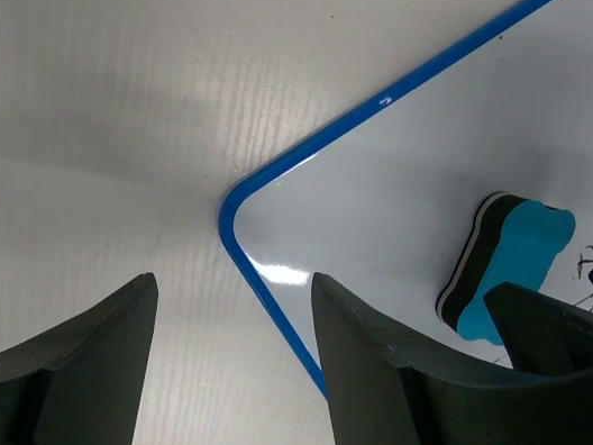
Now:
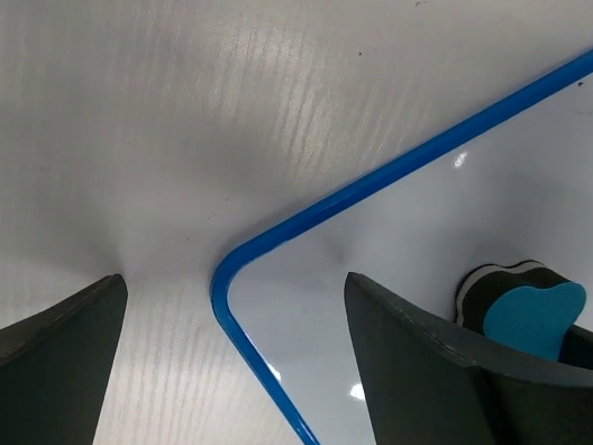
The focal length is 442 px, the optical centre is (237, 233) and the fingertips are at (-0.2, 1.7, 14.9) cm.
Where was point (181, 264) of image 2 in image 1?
[196, 202]
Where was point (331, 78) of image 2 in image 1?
[311, 37]
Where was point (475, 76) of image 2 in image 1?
[421, 32]
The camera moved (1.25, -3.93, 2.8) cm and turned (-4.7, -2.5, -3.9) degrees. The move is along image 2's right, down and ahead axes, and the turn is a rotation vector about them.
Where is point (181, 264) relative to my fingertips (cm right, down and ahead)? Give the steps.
Match in image 1: (196, 202)
Lens distortion: small
Corrected for the turn = (196, 202) rotated by (4.7, 2.5, 3.9) degrees = (219, 163)
Shift in y = 163 - 264 = -101 px
Pixels from centre = 163 - 233 = -70 px
Depth = (focal length * move down - pixels from centre * move ahead) / shift = (442 * (-3.93) - (-70) * 2.8) / (-101) = (-1737.06 - (-196)) / (-101) = -1541.06 / (-101) = 15.3 cm
Right of the camera = (x - centre x) * depth / focal length = (181 - 237) * 15.3 / 442 = -1.9 cm
Down from the camera = (y - centre y) * depth / focal length = (264 - 233) * 15.3 / 442 = 1.1 cm
Offset = (right, down, depth) - fingertips = (-1.9, 1.1, 15.3) - (-0.2, 1.7, 14.9) = (-1.7, -0.6, 0.4) cm
Would the fingertips close on that exact spot? maybe
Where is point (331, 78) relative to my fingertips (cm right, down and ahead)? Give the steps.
Match in image 1: (311, 37)
Lens distortion: small
Corrected for the turn = (311, 37) rotated by (4.7, 2.5, 3.9) degrees = (350, -4)
Shift in y = -4 - 78 = -82 px
Pixels from centre = -4 - 233 = -237 px
Depth = (focal length * move down - pixels from centre * move ahead) / shift = (442 * (-3.93) - (-237) * 2.8) / (-82) = (-1737.06 - (-663.6)) / (-82) = -1073.46 / (-82) = 13.1 cm
Right of the camera = (x - centre x) * depth / focal length = (331 - 237) * 13.1 / 442 = 2.8 cm
Down from the camera = (y - centre y) * depth / focal length = (78 - 233) * 13.1 / 442 = -4.6 cm
Offset = (right, down, depth) - fingertips = (2.8, -4.6, 13.1) - (-0.2, 1.7, 14.9) = (3.0, -6.3, -1.8) cm
Would the fingertips close on that exact spot? no
